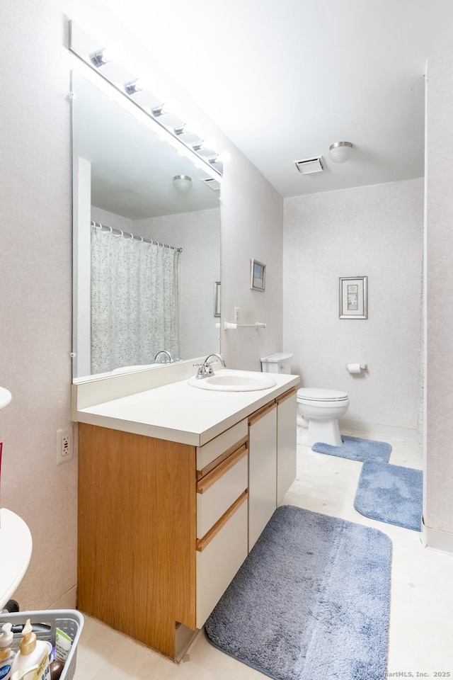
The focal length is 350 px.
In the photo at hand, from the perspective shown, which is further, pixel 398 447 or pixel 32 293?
pixel 398 447

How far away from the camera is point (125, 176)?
5.13 feet

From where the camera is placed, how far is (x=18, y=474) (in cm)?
111

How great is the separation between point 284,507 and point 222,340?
108cm

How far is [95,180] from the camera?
139cm

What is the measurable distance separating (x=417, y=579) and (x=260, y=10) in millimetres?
2467

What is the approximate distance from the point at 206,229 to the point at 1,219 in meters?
1.24

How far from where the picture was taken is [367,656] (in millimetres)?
1131

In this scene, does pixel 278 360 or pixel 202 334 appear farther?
pixel 278 360

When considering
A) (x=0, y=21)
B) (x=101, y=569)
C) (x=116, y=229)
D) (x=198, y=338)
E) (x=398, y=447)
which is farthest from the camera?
(x=398, y=447)

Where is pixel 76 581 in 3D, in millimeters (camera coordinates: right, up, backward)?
(-573, -921, -1332)

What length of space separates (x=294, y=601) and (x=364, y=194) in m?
3.19

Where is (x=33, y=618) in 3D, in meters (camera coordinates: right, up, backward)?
(-0.48, -0.69, -0.86)

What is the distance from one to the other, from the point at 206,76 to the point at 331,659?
8.31 feet

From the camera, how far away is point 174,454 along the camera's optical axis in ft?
3.58

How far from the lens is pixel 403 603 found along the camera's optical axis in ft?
4.46

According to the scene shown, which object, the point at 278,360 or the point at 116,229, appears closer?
the point at 116,229

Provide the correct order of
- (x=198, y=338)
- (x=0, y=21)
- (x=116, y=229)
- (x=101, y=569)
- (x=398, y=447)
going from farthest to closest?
(x=398, y=447), (x=198, y=338), (x=116, y=229), (x=101, y=569), (x=0, y=21)

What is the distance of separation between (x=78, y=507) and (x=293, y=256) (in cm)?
297

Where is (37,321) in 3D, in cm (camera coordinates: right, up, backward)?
(-63, 6, -117)

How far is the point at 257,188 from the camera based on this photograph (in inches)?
114

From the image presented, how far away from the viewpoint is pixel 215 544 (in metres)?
1.16

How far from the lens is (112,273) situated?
1483 mm
